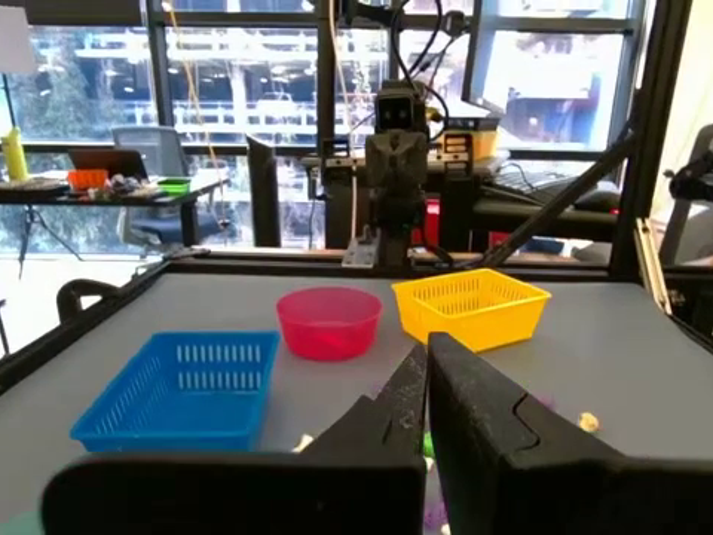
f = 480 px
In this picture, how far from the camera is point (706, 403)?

Approximately 428 mm

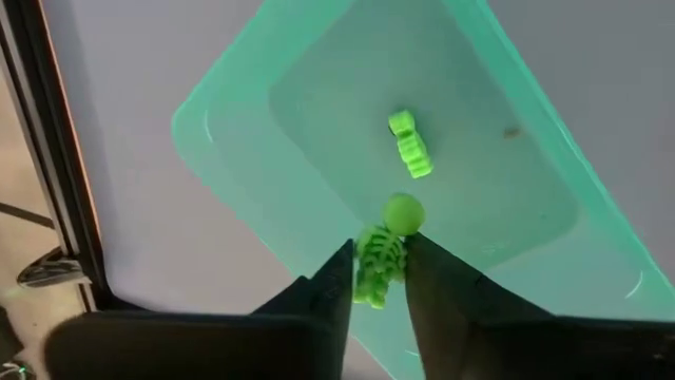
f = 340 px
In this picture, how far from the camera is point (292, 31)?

Approximately 177 mm

